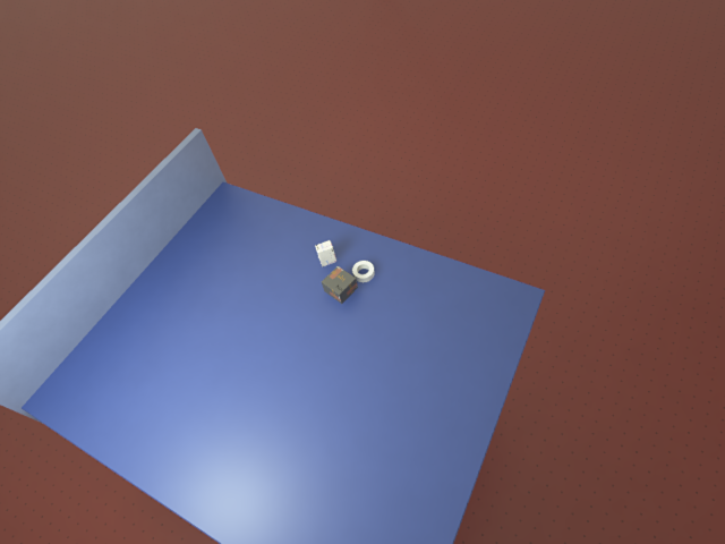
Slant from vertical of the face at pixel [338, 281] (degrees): 90 deg
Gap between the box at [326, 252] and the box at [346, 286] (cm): 5 centimeters
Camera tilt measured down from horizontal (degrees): 55 deg
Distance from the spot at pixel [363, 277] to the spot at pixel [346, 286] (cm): 6 centimeters
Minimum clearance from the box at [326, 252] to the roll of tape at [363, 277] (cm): 6 centimeters
